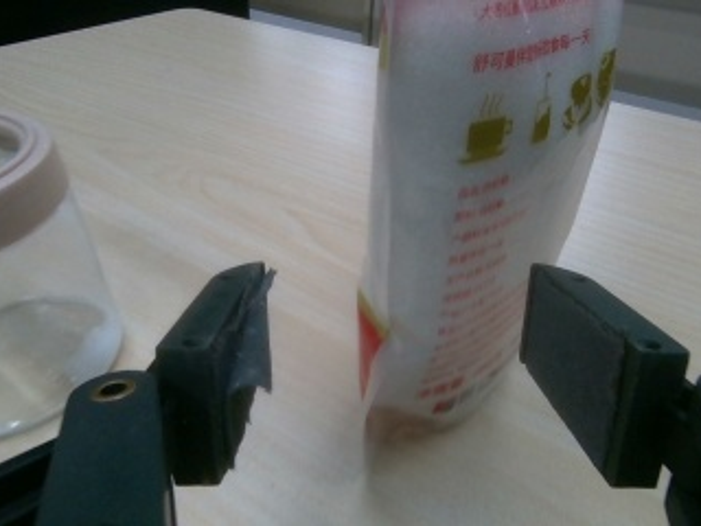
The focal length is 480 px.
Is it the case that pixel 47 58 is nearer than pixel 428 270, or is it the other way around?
pixel 428 270

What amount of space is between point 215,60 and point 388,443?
461mm

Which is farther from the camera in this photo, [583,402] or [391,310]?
[391,310]

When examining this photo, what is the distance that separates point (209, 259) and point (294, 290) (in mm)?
53

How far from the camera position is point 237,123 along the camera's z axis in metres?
0.389

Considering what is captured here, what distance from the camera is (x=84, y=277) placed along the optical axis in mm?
176

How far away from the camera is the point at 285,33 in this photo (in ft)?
1.934

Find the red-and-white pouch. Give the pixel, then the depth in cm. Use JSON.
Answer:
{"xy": [485, 198], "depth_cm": 11.4}

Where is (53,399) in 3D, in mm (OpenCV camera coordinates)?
(-112, 51, 178)

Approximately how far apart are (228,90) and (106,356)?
317 millimetres

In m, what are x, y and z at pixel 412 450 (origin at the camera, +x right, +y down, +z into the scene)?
(0.024, 0.071, 0.180)

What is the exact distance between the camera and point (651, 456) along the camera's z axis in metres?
0.072

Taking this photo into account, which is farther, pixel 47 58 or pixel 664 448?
pixel 47 58

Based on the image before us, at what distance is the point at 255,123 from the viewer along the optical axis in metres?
0.391

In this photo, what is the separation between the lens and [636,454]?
72mm

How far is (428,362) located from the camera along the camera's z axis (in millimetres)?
143

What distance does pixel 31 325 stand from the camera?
0.158m

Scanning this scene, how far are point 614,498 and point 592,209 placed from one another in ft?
0.668
